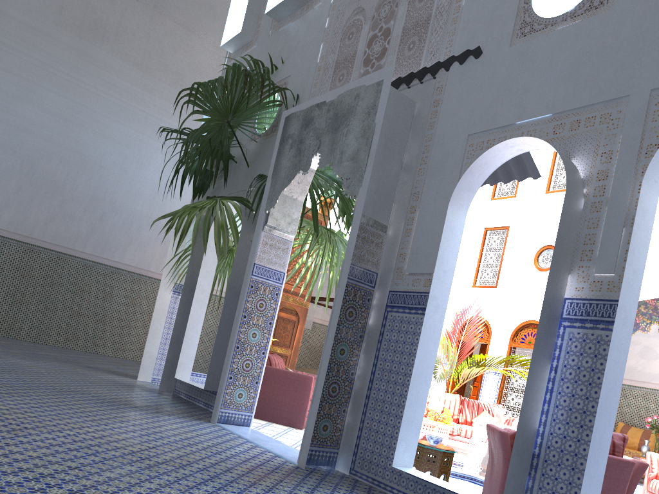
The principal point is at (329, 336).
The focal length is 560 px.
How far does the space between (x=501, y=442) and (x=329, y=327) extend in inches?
46.2

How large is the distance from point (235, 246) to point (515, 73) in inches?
107

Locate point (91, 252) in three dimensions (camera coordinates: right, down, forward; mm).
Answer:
(-3472, -1221, 8231)

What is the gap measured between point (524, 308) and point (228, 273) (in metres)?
4.21

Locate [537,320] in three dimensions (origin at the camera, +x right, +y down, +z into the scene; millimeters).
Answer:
(2868, -213, 7791)

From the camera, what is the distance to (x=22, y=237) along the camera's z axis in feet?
25.2

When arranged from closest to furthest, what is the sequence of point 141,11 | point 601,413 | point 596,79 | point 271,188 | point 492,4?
point 601,413 < point 596,79 < point 492,4 < point 271,188 < point 141,11

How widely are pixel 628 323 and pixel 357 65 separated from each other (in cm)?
291

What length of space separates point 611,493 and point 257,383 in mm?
2448

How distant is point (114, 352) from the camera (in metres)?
8.55

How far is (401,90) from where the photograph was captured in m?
3.66

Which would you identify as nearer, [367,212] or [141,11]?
[367,212]

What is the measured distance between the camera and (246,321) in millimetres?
4149

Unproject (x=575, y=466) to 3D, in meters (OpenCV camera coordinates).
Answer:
(0.98, 0.52, 2.25)

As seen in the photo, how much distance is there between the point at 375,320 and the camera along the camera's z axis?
3.40 metres

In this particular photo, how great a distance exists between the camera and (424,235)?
10.5ft

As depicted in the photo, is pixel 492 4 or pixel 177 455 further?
pixel 492 4

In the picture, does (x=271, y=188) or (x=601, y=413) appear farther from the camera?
(x=271, y=188)

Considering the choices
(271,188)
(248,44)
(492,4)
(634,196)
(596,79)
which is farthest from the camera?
(248,44)

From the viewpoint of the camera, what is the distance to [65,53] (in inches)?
307

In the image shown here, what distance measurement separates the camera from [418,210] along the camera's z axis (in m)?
3.28

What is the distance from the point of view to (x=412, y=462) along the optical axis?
9.53 feet

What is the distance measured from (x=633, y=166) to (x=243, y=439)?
2659mm
